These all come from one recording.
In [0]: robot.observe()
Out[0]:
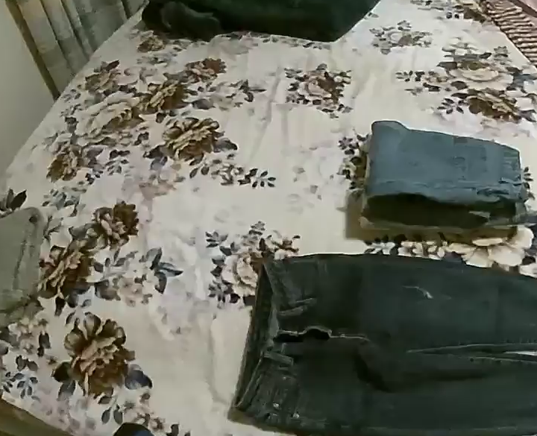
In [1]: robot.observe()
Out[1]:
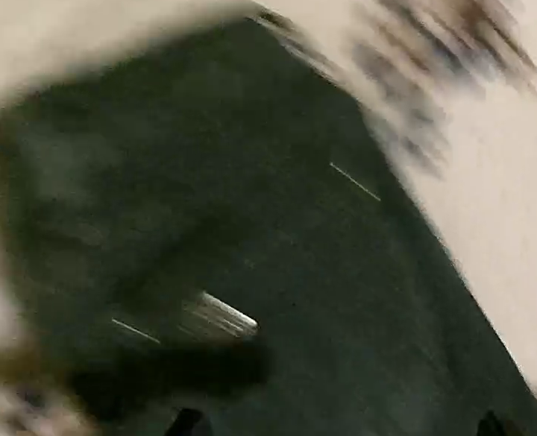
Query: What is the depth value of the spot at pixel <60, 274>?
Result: 6.4 inches
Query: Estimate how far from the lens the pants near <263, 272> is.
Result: 7.6 inches
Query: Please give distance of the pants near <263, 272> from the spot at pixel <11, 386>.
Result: 4.6 inches
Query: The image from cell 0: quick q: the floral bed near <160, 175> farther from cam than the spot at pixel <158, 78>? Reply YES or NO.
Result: NO
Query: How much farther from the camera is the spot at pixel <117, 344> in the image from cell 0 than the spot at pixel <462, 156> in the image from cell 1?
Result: 22.6 inches
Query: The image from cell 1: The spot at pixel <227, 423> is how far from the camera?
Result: 6.8 inches
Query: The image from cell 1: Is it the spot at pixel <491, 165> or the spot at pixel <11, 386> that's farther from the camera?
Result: The spot at pixel <491, 165>
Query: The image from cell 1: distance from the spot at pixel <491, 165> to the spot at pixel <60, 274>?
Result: 10.2 inches
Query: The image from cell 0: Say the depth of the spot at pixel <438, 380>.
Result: 26.8 inches
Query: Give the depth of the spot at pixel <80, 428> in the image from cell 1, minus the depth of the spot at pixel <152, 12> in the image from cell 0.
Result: -56.1 inches
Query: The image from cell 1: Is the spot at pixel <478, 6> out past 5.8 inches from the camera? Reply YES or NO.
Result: YES
